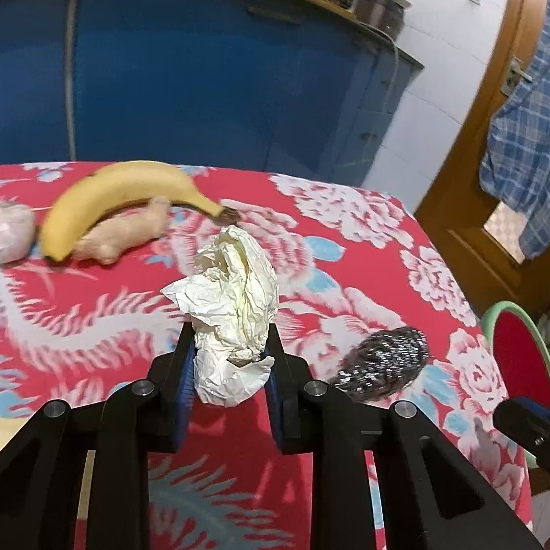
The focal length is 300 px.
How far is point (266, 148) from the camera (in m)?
0.698
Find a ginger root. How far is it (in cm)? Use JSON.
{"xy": [115, 235], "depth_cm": 19.5}
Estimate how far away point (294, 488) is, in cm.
11.9
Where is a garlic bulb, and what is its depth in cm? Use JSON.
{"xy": [5, 228], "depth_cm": 16.3}
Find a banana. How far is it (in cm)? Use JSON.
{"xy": [128, 183], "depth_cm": 22.7}
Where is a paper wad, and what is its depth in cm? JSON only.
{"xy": [229, 298], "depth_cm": 10.3}
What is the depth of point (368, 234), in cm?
29.2
